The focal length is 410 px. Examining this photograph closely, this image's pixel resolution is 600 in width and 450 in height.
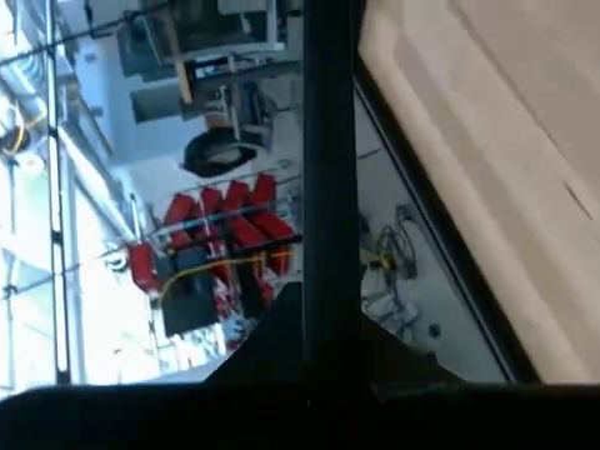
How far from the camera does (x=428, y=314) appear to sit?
247.3 centimetres

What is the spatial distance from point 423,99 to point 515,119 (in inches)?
5.02

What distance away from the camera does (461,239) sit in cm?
40.7

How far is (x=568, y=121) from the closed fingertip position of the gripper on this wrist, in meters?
0.241

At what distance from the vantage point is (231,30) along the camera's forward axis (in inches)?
86.36

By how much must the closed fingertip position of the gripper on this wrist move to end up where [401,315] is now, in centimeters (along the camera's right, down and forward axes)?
(70.0, 61.2, 273.6)

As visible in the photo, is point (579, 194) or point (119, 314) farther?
point (119, 314)

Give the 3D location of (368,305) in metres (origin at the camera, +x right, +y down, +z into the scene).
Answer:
(0.573, 0.686, 3.462)

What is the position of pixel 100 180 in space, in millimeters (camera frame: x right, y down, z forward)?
(-1676, -371, 3313)

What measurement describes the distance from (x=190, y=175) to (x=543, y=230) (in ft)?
11.367

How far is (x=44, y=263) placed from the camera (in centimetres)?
304.0

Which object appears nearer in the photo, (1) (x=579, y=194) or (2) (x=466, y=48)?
(1) (x=579, y=194)

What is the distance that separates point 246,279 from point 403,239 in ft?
4.232

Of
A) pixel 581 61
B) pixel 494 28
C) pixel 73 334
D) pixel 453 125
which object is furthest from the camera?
pixel 73 334

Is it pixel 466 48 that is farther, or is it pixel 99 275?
pixel 99 275

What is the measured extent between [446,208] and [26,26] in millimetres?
3932

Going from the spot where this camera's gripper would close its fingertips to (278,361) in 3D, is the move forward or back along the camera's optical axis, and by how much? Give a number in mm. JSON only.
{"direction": "back", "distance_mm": 47}

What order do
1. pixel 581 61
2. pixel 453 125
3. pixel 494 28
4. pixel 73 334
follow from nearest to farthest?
pixel 581 61
pixel 494 28
pixel 453 125
pixel 73 334

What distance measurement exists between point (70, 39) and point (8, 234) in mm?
1673

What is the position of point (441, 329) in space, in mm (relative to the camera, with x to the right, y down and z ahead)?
(810, 600, 2348)

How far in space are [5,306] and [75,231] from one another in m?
0.744

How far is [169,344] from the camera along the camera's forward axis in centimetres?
318.8

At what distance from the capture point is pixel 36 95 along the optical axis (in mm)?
3173

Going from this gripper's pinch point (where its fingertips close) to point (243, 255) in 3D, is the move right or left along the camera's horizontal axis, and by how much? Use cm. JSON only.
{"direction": "left", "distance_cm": 47.1}

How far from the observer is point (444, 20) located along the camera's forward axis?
35.5 cm

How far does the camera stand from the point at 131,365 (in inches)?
124.68

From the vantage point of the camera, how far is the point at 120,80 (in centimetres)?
336.6
